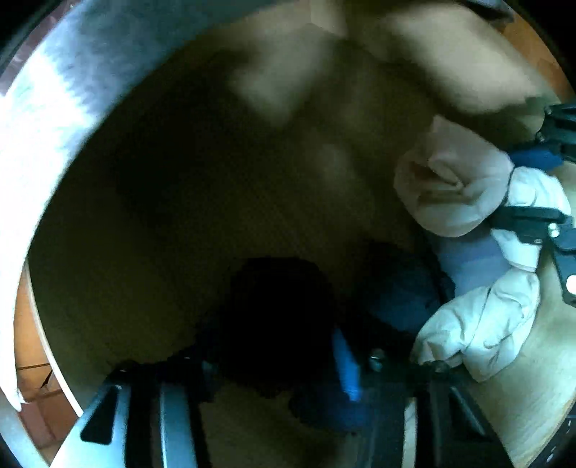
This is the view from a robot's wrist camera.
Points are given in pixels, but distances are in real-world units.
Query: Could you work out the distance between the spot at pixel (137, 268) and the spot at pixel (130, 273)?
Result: 0.4 inches
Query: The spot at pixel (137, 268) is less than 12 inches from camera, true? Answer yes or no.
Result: yes
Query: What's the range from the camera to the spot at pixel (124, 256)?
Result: 5.6 inches
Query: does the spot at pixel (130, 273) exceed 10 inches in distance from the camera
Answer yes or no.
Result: no
